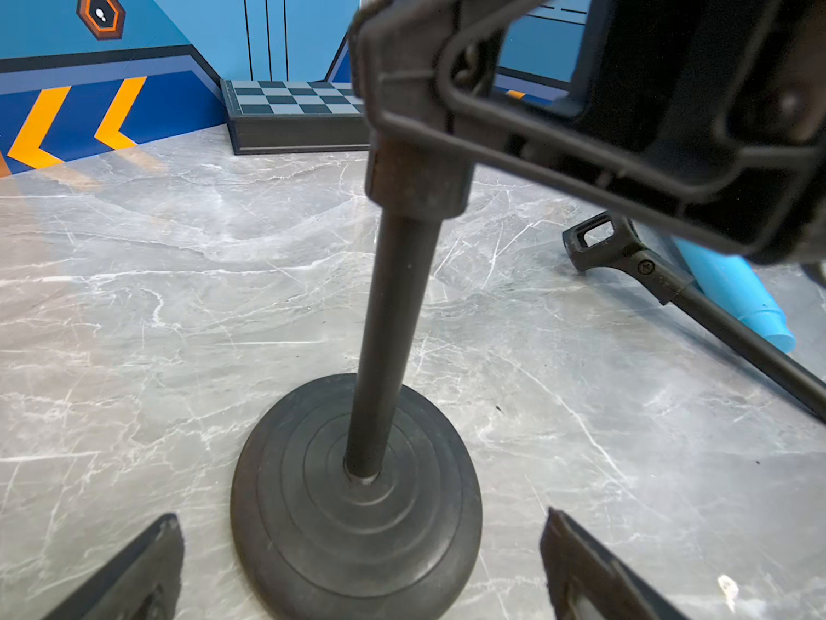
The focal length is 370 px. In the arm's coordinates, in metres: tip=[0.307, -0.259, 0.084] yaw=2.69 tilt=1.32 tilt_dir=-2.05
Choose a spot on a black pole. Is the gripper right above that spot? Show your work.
Black pole: at (407, 240)
Going straight down, the gripper lands at: (350, 597)
Error right in the picture ≈ 0.005 m
Error up in the picture ≈ 0.042 m
Picture right, in the arm's axes = (cos(yaw), sin(yaw)) = (cos(2.69), sin(2.69)) = (-0.900, 0.436)
Picture up, in the arm's axes = (-sin(yaw), cos(yaw)) = (-0.436, -0.900)
Move = error right × picture right + error up × picture up = 0.005 × (-0.900, 0.436) + 0.042 × (-0.436, -0.900) = (-0.023, -0.036) m
New position = tip + move = (0.307, -0.259) + (-0.023, -0.036) = (0.284, -0.295) m
Distance to move = √((-0.023)² + (-0.036)²) = 0.043 m
Lined up (within 0.02 m)? 0.043 ≥ 0.02, so no
